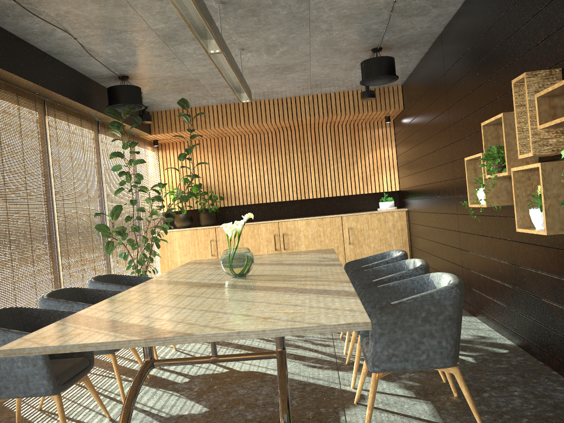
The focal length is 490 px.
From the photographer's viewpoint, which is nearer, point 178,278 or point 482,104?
point 178,278

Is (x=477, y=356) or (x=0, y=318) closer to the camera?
(x=0, y=318)

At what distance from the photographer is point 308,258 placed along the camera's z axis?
17.1 ft

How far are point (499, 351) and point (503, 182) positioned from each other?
1543 mm

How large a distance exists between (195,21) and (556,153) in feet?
8.94

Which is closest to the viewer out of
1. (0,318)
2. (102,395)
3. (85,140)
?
(0,318)

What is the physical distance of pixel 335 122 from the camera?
967cm

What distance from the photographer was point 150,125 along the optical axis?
29.7ft

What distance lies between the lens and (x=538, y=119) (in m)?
3.26

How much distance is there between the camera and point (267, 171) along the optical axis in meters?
10.2

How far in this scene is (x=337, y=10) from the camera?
511 centimetres

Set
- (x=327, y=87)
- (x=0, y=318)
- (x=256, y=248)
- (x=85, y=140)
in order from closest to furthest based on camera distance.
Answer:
1. (x=0, y=318)
2. (x=85, y=140)
3. (x=327, y=87)
4. (x=256, y=248)

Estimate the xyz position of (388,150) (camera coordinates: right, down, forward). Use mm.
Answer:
(2162, -1246, 9910)

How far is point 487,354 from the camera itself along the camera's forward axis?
4.41 metres

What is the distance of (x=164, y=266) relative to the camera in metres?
9.58

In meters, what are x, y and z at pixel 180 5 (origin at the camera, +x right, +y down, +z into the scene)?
(-0.67, -1.37, 3.23)

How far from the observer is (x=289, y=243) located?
30.9 feet

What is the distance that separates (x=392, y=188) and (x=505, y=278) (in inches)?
209

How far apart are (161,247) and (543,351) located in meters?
7.17

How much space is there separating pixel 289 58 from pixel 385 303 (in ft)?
13.5

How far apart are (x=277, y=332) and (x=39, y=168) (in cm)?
451

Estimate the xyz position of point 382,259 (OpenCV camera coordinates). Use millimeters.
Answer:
(1095, 525, 5320)

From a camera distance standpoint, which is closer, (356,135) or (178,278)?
(178,278)
